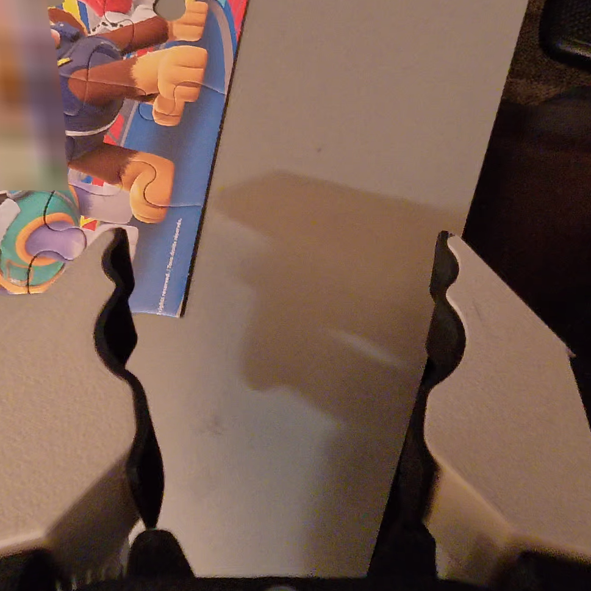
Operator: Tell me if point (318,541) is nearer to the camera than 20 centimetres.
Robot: yes
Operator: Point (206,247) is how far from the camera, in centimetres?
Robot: It's 18.1 centimetres away.
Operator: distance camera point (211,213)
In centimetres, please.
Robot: 18.3 centimetres, roughly.
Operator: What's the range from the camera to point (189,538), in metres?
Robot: Somewhere near 0.165 metres.
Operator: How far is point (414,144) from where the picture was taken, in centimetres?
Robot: 18.2 centimetres.
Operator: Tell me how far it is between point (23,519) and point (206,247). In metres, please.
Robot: Around 0.127 metres.
